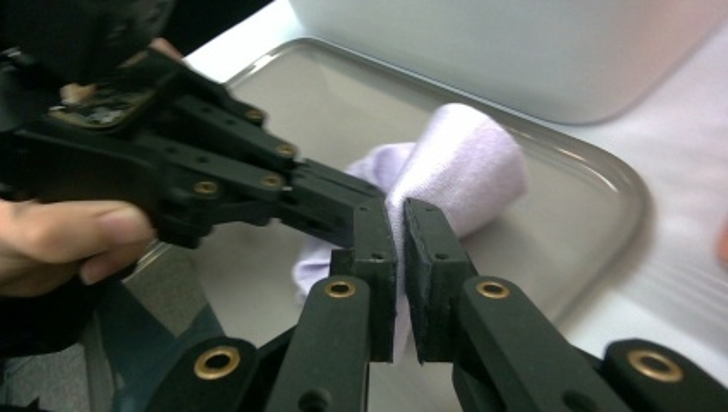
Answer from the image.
Prompt: What depth does the camera see the cloth seen at (467, 169) at (mm)?
Response: Close to 100 millimetres.

Prompt: I need to know: is point (129, 40) nearer the camera than point (282, 55) is?
Response: Yep

Prompt: Tell me how far into the scene point (157, 356) sits, measured from the camera. Use mm.
Response: The camera is 172 millimetres from point (157, 356).

Prompt: Say whether point (38, 272) sits closer to the lens than point (30, 115) does.
Response: Nope

Prompt: What is the true 3D distance from point (157, 356) to the cloth seen at (467, 169) (mm)?
Response: roughly 164 millimetres

Prompt: Tell me the distance from the viewpoint to point (509, 181). Use mm.
Response: It's 114 millimetres away.

Prompt: Point (282, 55) to point (193, 179), how far (mm)?
Response: Straight line: 249 millimetres.

